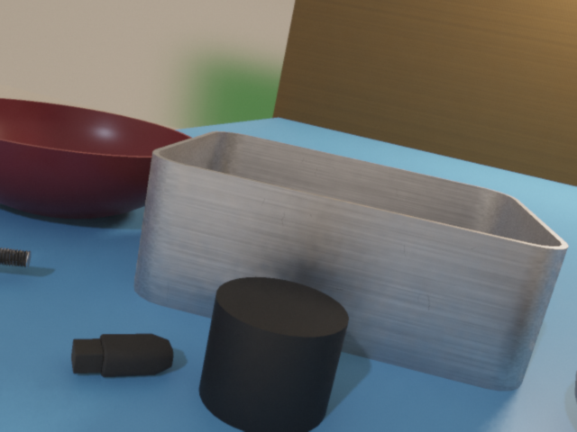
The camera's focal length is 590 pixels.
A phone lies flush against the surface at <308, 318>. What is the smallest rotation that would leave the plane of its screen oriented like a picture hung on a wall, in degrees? 90
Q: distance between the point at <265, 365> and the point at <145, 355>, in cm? 4.7
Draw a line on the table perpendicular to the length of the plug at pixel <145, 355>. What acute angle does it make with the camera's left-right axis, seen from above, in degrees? 64
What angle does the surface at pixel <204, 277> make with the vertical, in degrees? 0
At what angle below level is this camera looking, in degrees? 15
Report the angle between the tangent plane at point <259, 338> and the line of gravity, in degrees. 0
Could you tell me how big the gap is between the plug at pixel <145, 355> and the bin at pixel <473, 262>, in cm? 4.2
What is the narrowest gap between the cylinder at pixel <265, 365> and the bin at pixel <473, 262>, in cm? 2.6
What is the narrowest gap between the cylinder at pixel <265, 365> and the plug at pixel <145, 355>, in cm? 1.1
